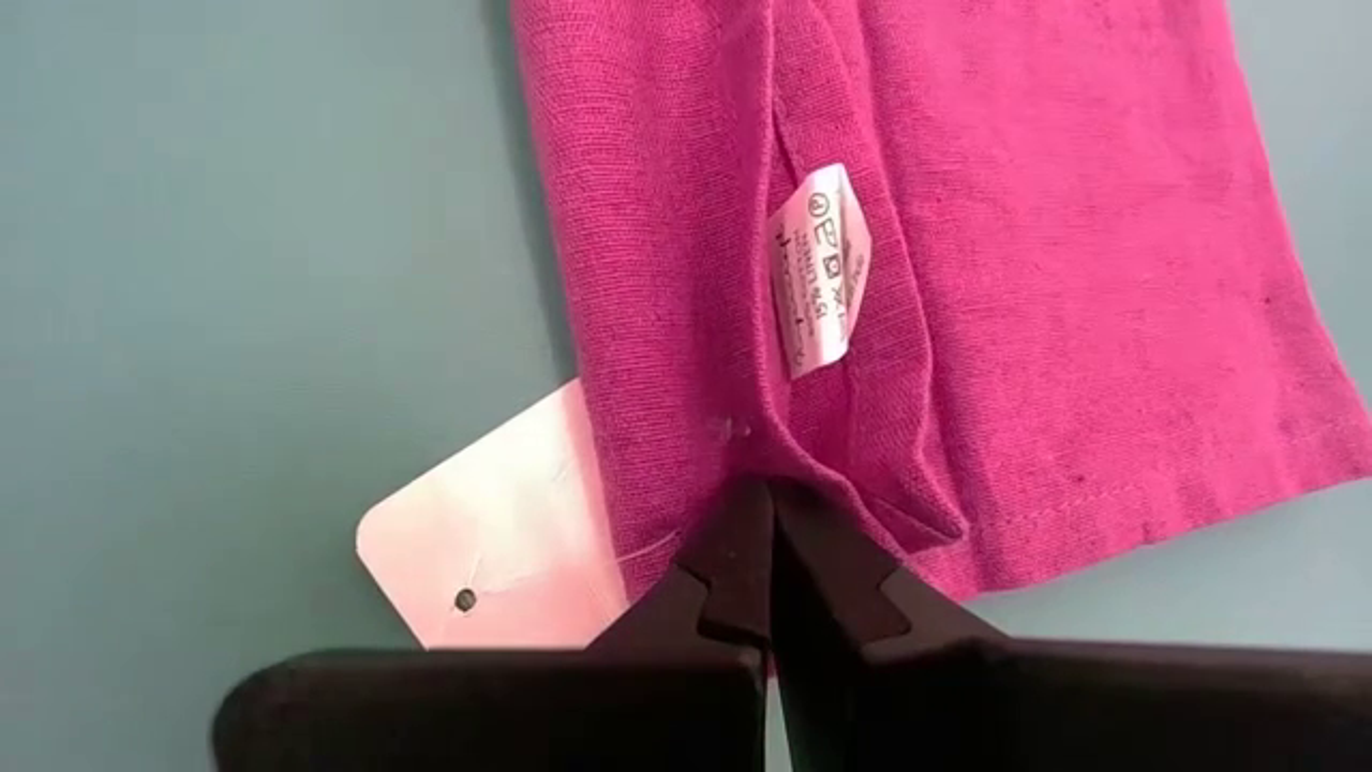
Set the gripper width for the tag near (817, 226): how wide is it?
1.8 cm
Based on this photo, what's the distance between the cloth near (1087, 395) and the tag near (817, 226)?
6.7 cm
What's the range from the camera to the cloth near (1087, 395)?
14.0 cm
